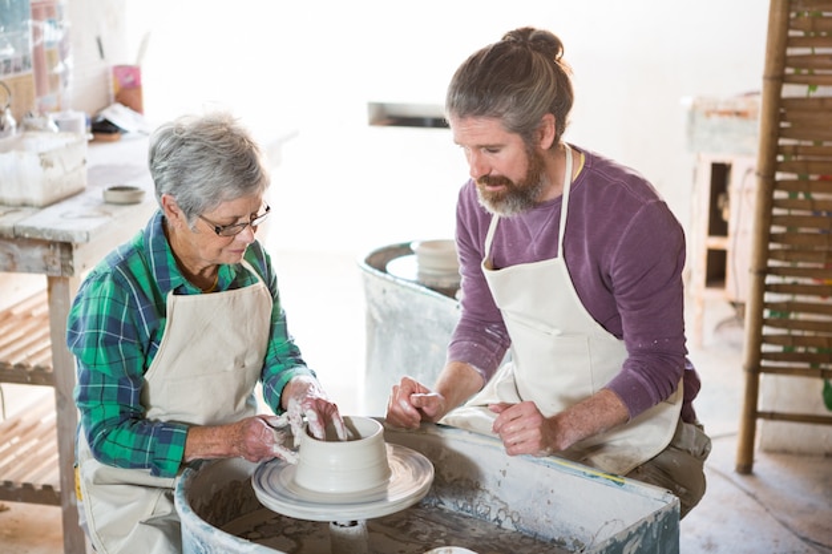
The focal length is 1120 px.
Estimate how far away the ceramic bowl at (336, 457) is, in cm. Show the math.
Opposite edges: (294, 470), (390, 470)
Real size ≈ 18.7 cm
Size in the image = 390 − 294 = 96 px
Depth = focal length × real size / size in the image = 1120 × 18.7 / 96 = 218.2 cm
